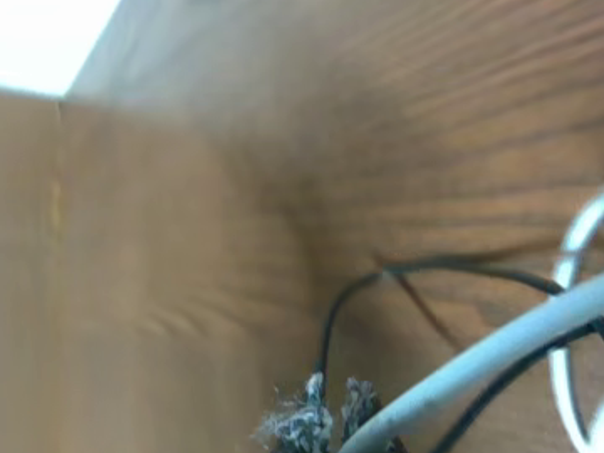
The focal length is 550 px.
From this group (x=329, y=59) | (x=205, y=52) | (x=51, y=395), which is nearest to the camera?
(x=329, y=59)

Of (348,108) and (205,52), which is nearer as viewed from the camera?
(348,108)

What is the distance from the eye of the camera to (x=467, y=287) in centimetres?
19.0

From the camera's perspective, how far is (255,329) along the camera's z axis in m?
0.32

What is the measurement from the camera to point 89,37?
0.68 m

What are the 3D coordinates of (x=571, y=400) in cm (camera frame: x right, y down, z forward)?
(8.0, 5.1, 15.5)

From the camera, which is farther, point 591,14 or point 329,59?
point 329,59

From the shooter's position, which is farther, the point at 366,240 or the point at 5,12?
the point at 5,12

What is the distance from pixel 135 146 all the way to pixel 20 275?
36.3 cm

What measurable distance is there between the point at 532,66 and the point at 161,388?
0.37 meters

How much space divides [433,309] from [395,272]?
0.03 metres

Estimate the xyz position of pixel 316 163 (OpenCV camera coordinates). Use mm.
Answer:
(7, -31, 274)

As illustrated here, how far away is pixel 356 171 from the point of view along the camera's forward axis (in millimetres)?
247

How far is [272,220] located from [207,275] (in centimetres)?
9.2

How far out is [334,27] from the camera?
0.27m

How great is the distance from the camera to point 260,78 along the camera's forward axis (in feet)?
1.08

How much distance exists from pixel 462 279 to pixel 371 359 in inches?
2.37

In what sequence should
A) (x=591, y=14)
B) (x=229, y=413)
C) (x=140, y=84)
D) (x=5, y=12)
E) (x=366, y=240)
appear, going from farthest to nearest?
(x=5, y=12) → (x=140, y=84) → (x=229, y=413) → (x=366, y=240) → (x=591, y=14)

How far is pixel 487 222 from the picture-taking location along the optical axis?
7.30 inches

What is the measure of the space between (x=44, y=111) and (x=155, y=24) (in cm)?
40.3

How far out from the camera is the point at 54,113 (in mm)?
841

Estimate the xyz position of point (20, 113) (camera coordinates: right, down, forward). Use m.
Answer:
(-0.402, -0.161, 0.802)

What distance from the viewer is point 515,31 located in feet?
0.59
